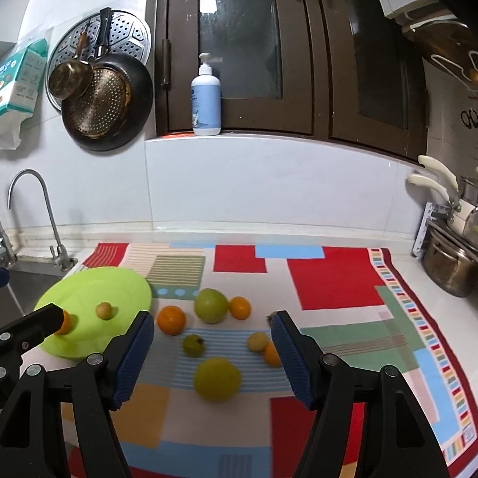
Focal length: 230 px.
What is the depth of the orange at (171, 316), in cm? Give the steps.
Actual span ≈ 4.1 cm
Endpoints: (171, 305), (171, 335)
Span in pixels = 335 - 305 = 30 px
Depth = focal length · actual span / span in pixels = 230 · 4.1 / 30 = 31.4 cm
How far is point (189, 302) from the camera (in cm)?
36.5
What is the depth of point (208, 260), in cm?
47.2
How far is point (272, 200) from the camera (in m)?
0.470
